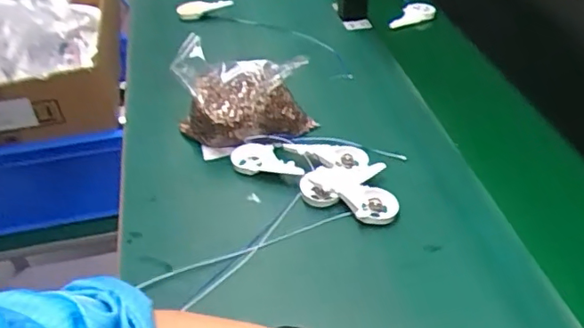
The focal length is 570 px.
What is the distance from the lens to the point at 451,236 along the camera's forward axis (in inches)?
22.08

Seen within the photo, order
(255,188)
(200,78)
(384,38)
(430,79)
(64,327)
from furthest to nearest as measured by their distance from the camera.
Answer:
(430,79) → (384,38) → (200,78) → (255,188) → (64,327)

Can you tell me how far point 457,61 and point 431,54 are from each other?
0.061 meters

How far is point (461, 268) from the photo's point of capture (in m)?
0.557

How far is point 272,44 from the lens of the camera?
3.367 ft

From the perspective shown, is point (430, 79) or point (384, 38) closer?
point (384, 38)

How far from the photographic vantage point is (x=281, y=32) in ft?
3.218

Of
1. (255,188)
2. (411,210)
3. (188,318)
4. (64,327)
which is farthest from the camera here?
(255,188)

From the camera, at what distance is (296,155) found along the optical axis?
668mm

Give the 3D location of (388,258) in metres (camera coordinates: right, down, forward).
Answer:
(0.098, 0.095, 0.578)

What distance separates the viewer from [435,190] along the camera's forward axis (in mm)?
583

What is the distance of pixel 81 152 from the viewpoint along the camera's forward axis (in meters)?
0.930

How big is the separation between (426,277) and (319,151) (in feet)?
0.635

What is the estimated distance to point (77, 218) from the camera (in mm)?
997

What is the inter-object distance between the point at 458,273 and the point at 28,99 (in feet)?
2.186

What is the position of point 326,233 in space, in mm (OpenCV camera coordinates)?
(36, 72, 595)

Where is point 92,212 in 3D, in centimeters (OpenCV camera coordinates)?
(-34.7, 8.4, 99.3)

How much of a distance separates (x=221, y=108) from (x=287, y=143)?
0.292 feet

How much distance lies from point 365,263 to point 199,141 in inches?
10.55

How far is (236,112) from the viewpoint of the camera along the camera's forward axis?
2.221 feet

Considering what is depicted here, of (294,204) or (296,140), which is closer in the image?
(294,204)

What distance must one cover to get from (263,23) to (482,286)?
1.984ft

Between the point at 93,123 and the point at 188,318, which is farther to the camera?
the point at 93,123
